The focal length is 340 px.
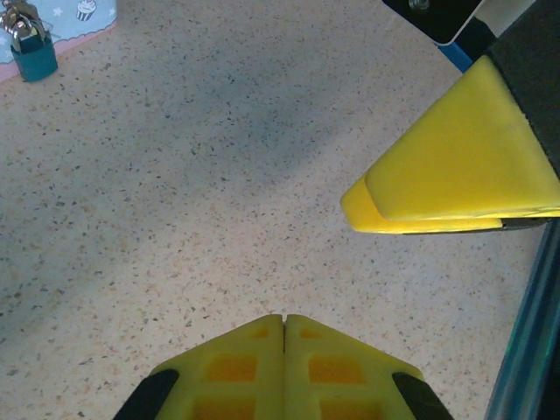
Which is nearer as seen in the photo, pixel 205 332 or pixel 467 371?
pixel 205 332

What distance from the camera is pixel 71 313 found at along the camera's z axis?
199 mm

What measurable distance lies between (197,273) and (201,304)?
2.1 centimetres

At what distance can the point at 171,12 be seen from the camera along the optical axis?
31.3 centimetres

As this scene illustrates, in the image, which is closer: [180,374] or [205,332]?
[180,374]

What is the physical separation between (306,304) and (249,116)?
0.167 meters

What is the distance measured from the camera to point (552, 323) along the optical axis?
35.0 cm

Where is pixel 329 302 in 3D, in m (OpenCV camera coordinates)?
(0.039, 0.072, 0.266)

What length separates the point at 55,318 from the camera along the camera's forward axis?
0.195m

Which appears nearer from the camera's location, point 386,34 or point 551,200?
point 551,200

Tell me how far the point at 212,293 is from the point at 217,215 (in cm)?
5.8

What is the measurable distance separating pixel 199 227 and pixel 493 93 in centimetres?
20.9

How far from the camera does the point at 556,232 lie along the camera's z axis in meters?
0.418

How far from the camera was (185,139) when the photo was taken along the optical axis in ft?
0.885

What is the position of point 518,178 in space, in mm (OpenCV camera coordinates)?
(48, -6, 68)

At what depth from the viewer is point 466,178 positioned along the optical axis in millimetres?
74

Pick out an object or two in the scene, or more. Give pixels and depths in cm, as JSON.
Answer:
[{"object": "padlock", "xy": [33, 54], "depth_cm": 22.5}]

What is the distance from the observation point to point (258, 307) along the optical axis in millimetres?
243
